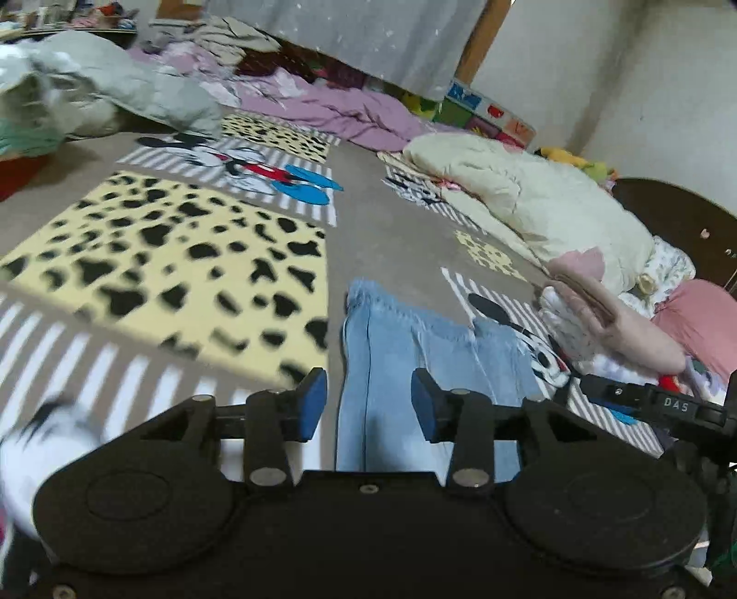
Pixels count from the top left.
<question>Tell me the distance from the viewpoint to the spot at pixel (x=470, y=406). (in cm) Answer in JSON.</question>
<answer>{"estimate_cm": 9.1}</answer>
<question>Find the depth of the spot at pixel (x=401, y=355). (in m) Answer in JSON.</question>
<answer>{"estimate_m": 0.283}</answer>
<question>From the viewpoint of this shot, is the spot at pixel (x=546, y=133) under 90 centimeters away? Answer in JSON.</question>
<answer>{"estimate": false}</answer>
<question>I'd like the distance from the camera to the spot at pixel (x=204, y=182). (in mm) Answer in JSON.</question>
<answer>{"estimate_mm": 399}</answer>
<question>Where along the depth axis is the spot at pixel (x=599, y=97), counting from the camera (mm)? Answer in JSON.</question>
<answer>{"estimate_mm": 1339}</answer>
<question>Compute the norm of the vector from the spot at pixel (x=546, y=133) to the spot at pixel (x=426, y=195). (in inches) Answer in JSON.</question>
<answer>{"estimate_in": 46.7}</answer>
